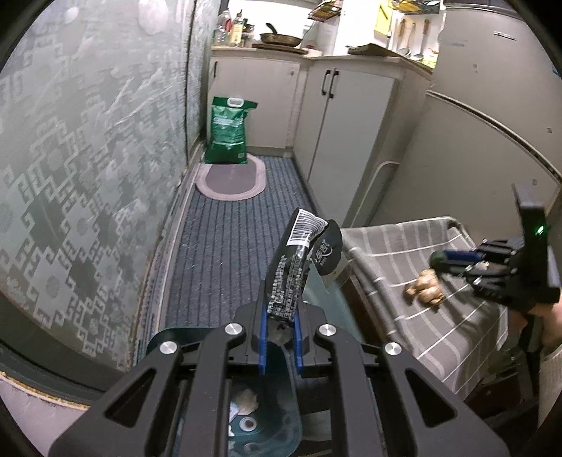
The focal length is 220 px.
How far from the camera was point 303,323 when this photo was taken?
8.5 centimetres

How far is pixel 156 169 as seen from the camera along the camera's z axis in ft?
1.791

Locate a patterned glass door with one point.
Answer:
[87,158]

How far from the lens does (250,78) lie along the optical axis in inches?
40.47

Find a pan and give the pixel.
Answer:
(281, 37)

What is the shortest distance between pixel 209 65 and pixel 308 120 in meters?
0.705

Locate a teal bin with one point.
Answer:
(267,422)

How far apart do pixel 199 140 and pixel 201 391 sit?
1.406 meters

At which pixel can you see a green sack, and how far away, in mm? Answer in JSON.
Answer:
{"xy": [228, 130], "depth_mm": 1143}

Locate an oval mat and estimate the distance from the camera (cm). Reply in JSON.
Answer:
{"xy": [229, 179], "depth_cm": 113.4}

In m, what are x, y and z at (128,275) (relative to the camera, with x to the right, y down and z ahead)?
(-0.336, 0.095, 0.392)

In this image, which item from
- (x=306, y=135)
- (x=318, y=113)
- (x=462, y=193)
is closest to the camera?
(x=462, y=193)

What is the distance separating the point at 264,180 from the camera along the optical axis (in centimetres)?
117.2

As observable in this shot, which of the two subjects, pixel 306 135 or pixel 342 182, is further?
pixel 306 135

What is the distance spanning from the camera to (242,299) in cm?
65.1

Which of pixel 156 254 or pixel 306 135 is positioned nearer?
pixel 156 254

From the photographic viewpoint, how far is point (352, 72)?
581mm

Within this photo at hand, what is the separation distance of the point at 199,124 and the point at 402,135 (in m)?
1.214

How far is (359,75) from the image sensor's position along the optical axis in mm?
540

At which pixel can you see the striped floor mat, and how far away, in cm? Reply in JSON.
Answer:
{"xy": [225, 252], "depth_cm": 77.3}

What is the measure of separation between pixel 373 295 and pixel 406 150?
490 millimetres

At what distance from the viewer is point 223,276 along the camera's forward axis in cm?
69.9

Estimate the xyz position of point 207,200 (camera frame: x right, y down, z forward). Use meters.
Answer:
(-0.338, -0.156, 0.981)
